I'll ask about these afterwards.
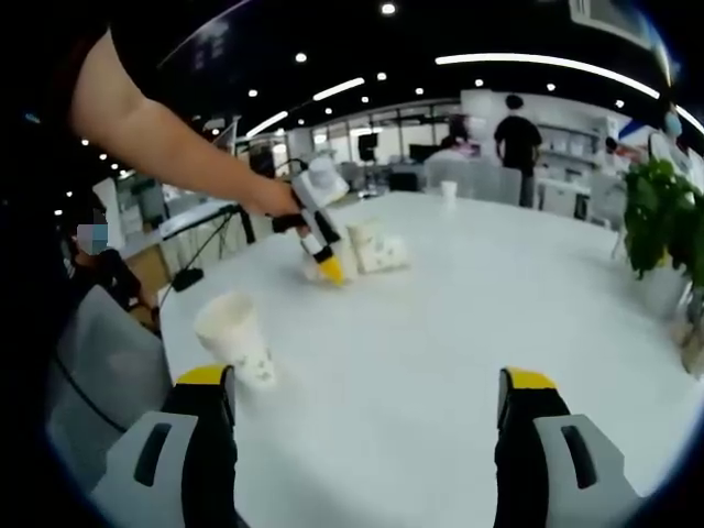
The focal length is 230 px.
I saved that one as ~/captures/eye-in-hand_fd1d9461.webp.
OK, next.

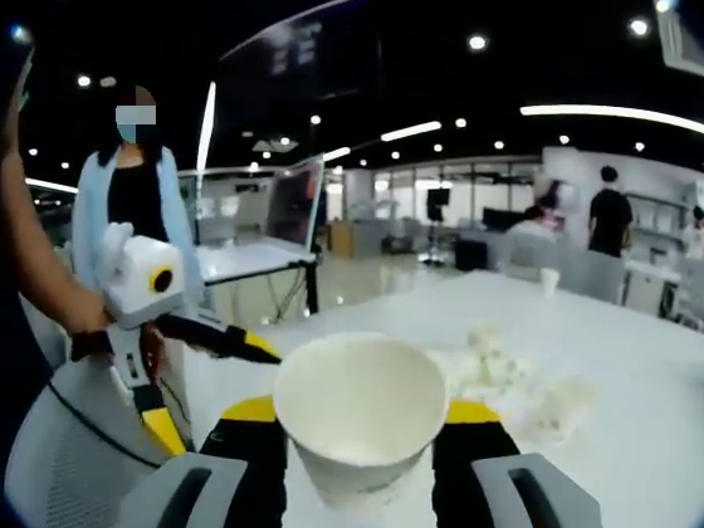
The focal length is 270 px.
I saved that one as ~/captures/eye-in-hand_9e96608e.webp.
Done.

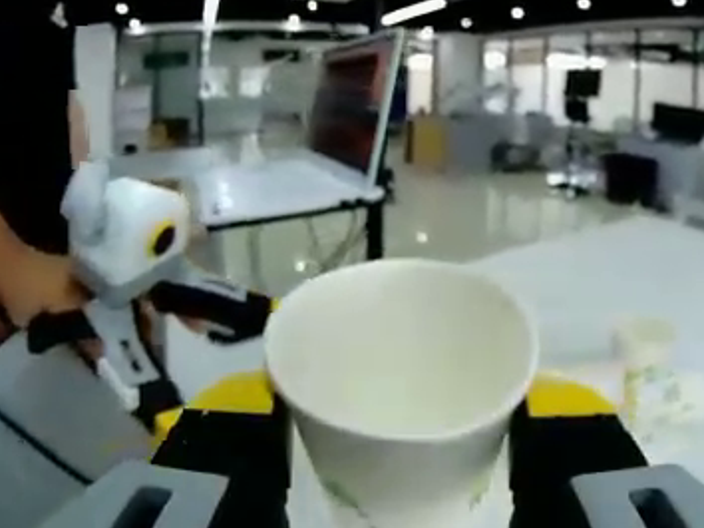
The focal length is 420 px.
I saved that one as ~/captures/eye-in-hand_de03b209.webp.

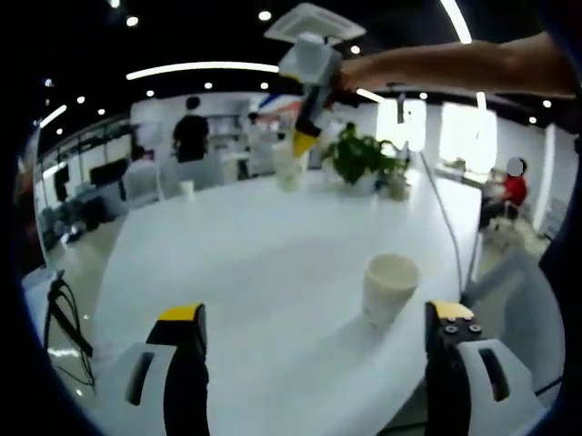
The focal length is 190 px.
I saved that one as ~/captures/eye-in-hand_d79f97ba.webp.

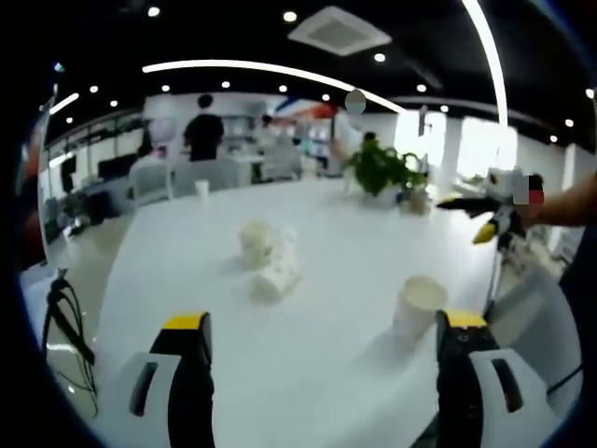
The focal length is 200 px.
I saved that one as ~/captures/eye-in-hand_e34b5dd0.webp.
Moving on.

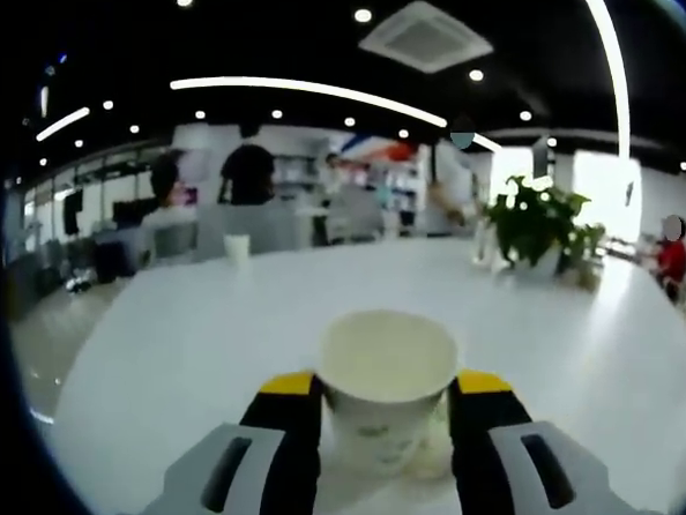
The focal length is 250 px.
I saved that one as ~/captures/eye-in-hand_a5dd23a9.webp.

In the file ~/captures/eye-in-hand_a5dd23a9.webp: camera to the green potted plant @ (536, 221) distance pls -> That's 46.8 cm.
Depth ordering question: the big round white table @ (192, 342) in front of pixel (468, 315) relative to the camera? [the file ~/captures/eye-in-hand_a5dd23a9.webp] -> yes
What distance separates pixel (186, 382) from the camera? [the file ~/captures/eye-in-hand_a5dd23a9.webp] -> Approximately 22.4 cm.
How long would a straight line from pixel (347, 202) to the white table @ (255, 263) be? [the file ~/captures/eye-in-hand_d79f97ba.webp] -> 51.2 cm or so.
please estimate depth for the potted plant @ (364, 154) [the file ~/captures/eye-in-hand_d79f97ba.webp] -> Roughly 75.6 cm.
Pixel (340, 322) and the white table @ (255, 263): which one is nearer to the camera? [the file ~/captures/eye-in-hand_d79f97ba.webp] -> I'd say pixel (340, 322).
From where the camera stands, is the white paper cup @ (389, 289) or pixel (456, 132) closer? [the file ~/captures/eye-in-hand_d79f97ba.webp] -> The white paper cup @ (389, 289), it seems.
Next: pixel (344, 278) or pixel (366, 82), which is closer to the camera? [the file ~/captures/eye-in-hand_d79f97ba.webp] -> It looks like pixel (366, 82) is nearer.
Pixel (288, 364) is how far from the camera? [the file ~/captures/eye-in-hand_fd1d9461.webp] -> 25.6 cm, roughly.
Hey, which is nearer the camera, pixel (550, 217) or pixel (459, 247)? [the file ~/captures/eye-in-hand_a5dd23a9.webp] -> Should be pixel (550, 217).
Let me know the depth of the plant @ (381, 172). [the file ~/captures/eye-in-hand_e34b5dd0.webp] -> It's roughly 77.5 cm from the lens.
